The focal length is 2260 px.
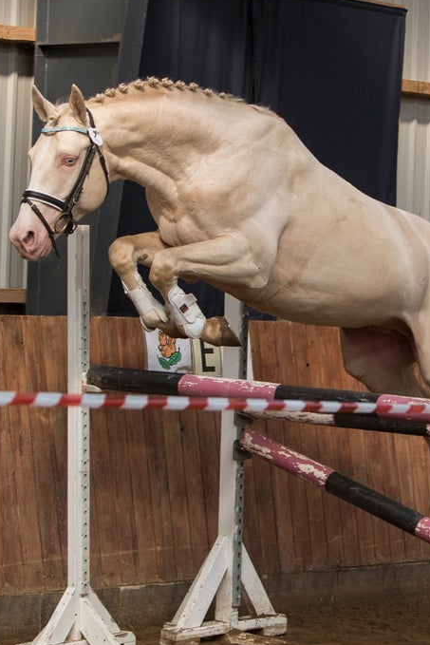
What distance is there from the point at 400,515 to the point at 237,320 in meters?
2.37

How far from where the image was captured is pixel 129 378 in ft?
30.3

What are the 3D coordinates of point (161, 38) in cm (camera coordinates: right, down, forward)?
(-37, -198, 1583)

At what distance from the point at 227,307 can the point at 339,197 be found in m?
2.01

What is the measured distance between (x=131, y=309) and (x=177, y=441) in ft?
13.8

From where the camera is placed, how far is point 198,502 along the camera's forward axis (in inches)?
471

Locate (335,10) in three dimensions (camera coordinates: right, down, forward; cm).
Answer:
(93, -241, 1750)

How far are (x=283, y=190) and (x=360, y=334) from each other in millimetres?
2213

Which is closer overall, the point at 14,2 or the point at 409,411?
the point at 409,411

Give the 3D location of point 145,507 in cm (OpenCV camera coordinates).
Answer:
(-35, 95, 1159)

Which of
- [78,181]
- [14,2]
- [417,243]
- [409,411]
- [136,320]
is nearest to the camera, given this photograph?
[409,411]

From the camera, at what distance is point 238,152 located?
343 inches

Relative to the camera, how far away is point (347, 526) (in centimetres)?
1318

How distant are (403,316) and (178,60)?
6.52 meters

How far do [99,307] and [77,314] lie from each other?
14.8 feet

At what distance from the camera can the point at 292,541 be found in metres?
12.7

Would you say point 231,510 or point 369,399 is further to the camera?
point 231,510

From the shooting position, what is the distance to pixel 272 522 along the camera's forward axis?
495 inches

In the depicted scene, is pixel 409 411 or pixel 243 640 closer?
pixel 409 411

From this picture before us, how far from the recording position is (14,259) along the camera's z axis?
622 inches

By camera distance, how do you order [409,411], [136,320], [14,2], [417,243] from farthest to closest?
[14,2]
[136,320]
[417,243]
[409,411]

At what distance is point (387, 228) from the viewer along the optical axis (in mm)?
9455

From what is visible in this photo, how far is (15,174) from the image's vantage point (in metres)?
15.8
